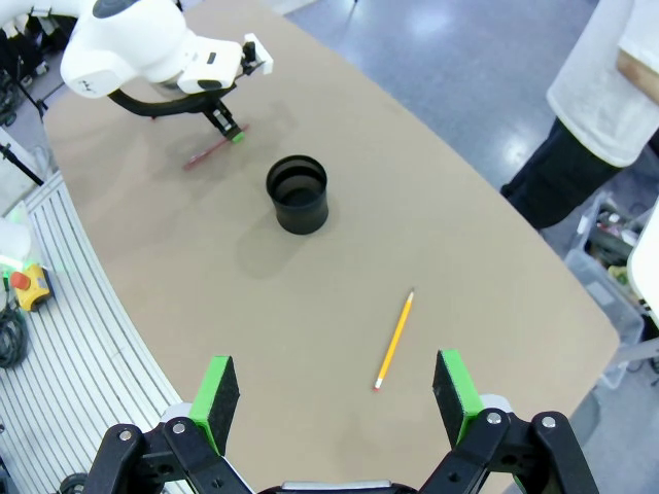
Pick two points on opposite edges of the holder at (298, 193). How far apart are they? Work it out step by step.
Actual size ≈ 11.9 cm
Opposite edges: (295, 154), (299, 234)
Size in pixels = √((299 - 295)² + (234 - 154)²) = 80 px
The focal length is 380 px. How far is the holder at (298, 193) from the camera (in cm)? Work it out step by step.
Depth = focal length × actual size / size in pixels = 380 × 11.9 / 80 = 56.5 cm
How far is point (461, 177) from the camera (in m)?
0.599
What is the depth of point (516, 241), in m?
0.563
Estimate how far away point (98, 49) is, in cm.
32.1
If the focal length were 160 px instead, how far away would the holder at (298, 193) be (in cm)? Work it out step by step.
Depth = focal length × actual size / size in pixels = 160 × 11.9 / 80 = 23.8 cm
